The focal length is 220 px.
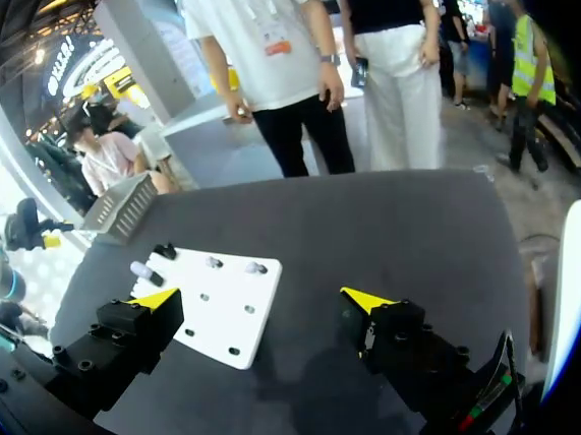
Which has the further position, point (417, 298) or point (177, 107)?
point (177, 107)

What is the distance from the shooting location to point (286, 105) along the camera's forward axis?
706mm

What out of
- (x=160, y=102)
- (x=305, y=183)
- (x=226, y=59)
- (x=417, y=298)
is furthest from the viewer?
(x=160, y=102)

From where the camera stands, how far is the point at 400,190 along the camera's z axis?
12.66 inches

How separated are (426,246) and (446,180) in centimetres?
14.4

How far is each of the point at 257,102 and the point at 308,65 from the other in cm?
23.8

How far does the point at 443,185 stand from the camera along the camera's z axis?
11.62 inches

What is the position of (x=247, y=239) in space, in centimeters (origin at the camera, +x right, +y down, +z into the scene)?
(-7.1, 3.7, 35.5)

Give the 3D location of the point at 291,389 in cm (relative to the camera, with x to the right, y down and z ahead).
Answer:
(0.7, 19.3, 18.5)

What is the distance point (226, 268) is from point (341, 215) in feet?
0.644

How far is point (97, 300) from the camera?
14.09 inches

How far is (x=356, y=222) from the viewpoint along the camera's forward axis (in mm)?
311

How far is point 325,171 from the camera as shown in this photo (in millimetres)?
1120

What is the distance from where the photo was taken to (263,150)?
1.915 meters

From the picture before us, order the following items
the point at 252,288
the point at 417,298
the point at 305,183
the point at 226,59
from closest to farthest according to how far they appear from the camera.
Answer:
1. the point at 417,298
2. the point at 252,288
3. the point at 305,183
4. the point at 226,59

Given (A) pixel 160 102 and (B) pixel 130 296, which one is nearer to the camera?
(B) pixel 130 296

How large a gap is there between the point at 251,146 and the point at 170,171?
940 millimetres

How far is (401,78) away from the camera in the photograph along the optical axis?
0.498 m

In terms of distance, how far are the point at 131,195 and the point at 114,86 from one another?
5.398 meters

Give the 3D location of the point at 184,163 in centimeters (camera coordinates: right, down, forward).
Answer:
(-86.7, -45.5, 159.1)

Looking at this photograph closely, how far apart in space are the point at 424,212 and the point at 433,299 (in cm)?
13.2

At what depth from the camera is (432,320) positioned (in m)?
0.185

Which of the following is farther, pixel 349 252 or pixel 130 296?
pixel 130 296
